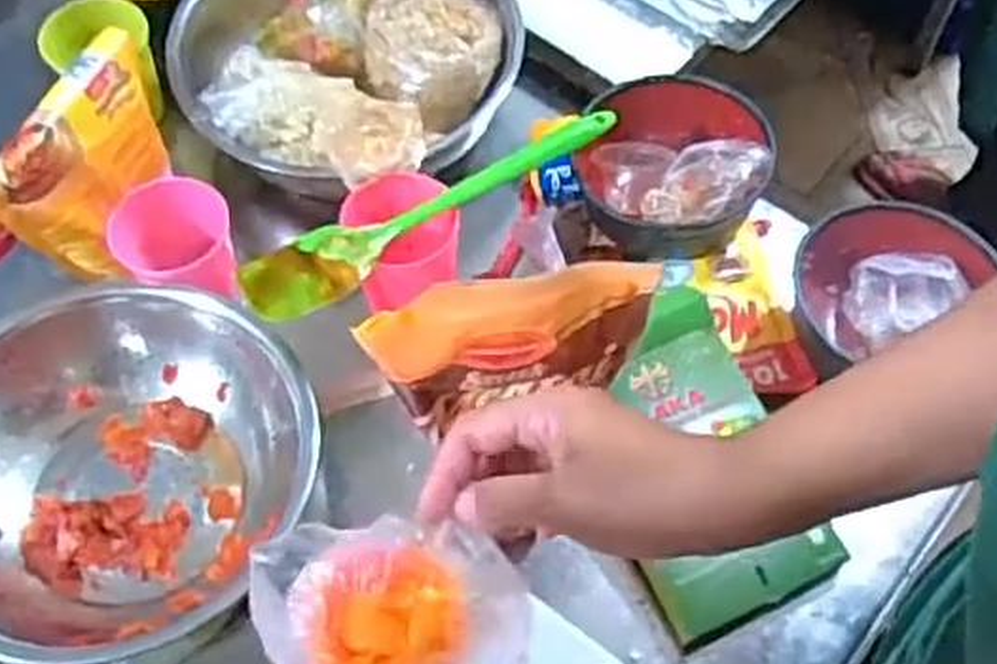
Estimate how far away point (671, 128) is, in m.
0.733
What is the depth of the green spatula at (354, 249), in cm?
67.9
